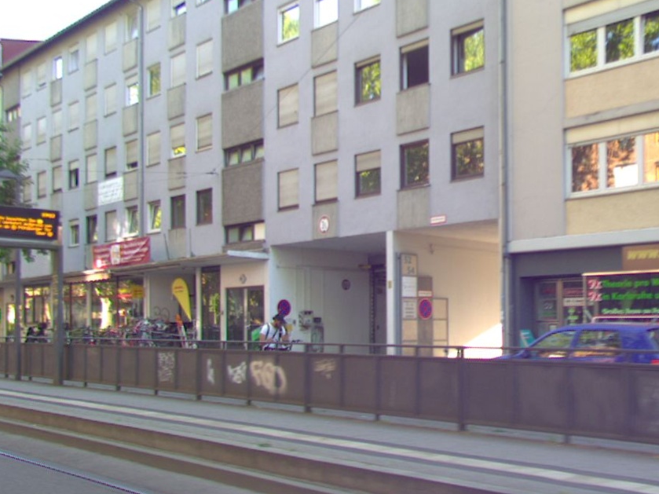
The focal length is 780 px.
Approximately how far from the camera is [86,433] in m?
10.2

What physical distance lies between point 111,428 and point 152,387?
4.50m

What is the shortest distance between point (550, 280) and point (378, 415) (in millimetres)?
10650

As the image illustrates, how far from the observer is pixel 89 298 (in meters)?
38.8

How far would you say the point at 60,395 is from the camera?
14964 millimetres

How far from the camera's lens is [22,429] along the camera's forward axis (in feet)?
37.0

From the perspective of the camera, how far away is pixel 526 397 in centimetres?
788

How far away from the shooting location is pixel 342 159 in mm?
24757

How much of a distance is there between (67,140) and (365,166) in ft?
73.0

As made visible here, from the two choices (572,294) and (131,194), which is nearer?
(572,294)

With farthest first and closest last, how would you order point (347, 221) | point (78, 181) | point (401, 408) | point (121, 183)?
point (78, 181), point (121, 183), point (347, 221), point (401, 408)

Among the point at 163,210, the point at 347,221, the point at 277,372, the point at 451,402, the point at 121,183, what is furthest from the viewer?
the point at 121,183

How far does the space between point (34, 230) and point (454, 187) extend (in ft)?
33.2

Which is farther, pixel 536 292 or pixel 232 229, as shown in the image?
pixel 232 229

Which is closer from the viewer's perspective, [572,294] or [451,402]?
[451,402]

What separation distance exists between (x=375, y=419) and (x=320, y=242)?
50.1 feet

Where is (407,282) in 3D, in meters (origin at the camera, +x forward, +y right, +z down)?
(22.95, 2.30, 1.01)

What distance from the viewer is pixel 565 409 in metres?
7.56

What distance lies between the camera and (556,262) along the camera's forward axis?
18240 mm

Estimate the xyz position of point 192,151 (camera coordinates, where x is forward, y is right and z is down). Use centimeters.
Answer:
(3186, -509, -351)

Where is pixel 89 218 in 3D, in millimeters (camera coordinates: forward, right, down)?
(39005, -10883, -1198)

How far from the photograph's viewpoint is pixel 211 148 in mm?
30769

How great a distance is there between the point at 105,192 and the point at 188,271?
8191 millimetres
